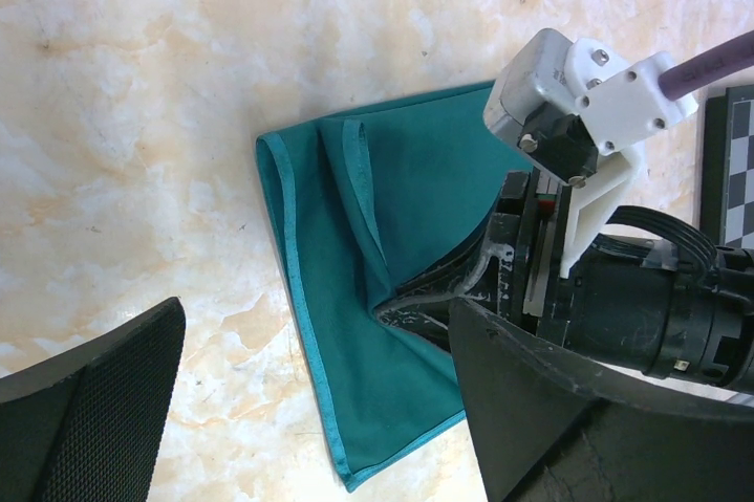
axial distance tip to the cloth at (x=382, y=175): 14 cm
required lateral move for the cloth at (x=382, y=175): right
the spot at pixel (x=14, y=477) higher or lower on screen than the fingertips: lower
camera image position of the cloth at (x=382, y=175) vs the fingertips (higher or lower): higher
